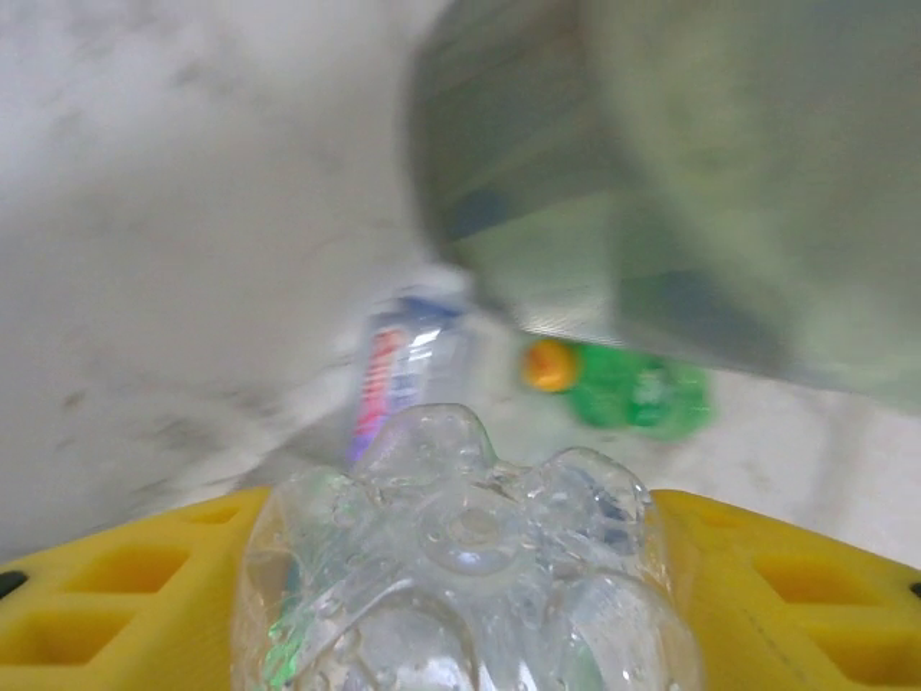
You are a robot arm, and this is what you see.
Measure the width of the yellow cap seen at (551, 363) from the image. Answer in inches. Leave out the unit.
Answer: 1.2
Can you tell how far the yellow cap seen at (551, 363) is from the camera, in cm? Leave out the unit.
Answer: 31.7
